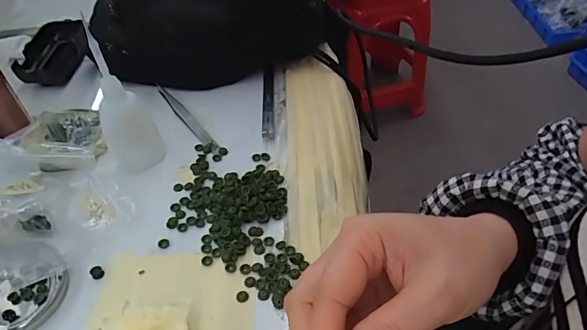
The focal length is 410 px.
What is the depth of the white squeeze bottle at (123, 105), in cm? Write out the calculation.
Endpoints: (81, 13), (157, 163)
True span: about 13.6 cm
Span in pixels = sqrt((157 - 81)^2 + (163 - 13)^2) = 168 px
Distance from the camera = focal length * true span / span in pixels = 410 * 13.6 / 168 = 33.2 cm
